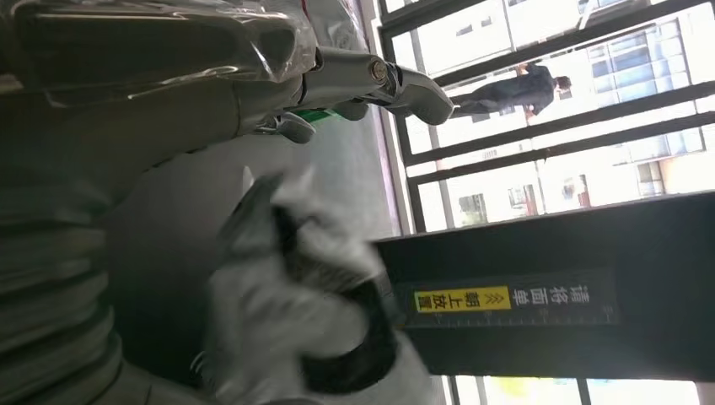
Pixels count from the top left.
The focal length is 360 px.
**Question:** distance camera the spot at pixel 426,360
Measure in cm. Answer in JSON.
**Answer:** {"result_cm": 35}

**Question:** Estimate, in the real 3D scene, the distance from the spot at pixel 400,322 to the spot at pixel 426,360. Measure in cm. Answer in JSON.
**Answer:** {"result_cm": 4}

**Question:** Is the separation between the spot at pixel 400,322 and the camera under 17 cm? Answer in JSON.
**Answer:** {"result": false}

